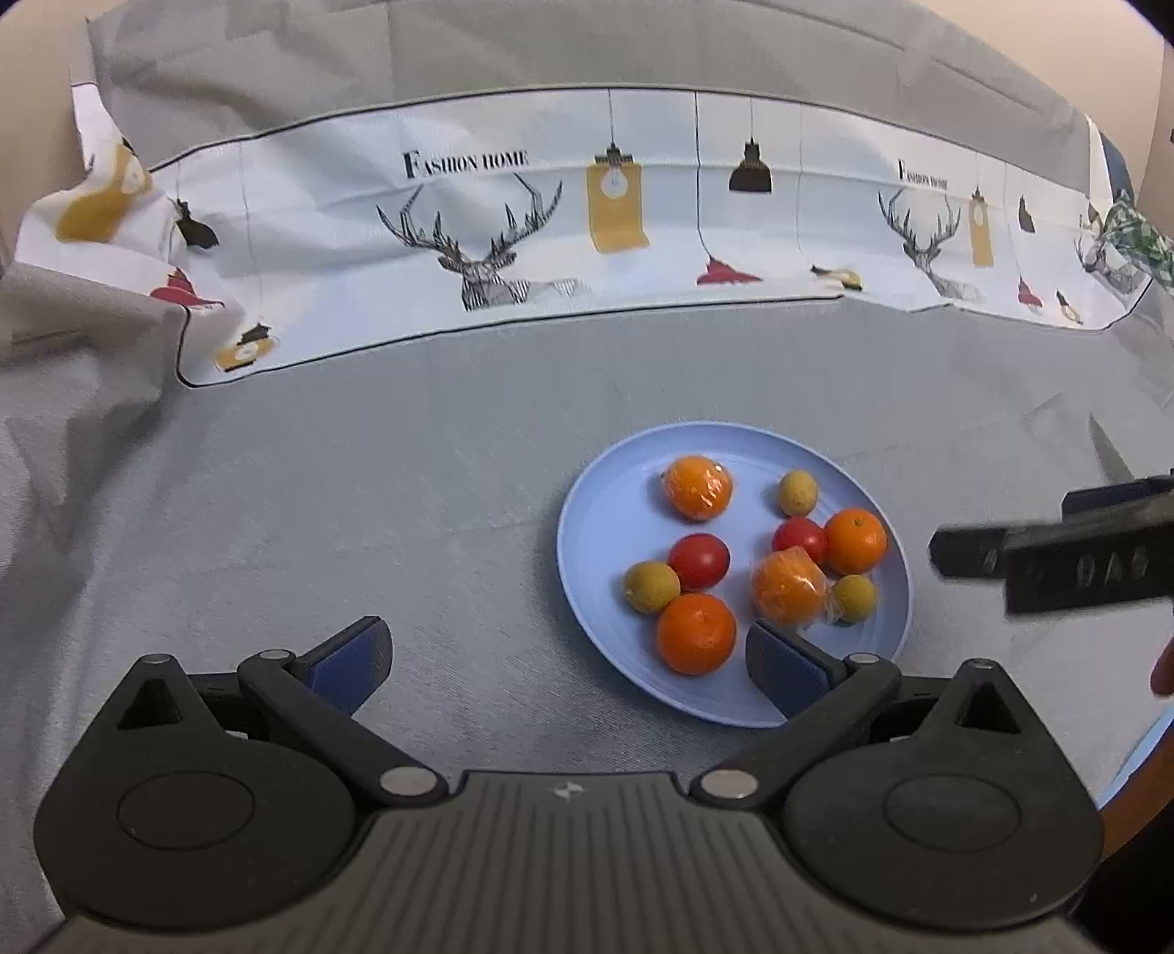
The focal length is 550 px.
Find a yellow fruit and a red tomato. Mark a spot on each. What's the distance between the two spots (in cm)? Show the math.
Yellow fruit: pixel (651, 585), depth ≈ 26.5 cm
Red tomato: pixel (699, 561), depth ≈ 27.4 cm
Gap across the image ≈ 2.8 cm
Depth gap = 27.4 - 26.5 = 0.9 cm
Straight-line distance = sqrt(gap across the image^2 + depth gap^2) = sqrt(2.8^2 + 0.9^2) = 2.9 cm
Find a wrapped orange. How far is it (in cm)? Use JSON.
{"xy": [789, 588], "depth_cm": 25.3}
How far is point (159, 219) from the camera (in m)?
0.331
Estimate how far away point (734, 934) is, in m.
0.037
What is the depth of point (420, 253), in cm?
51.0
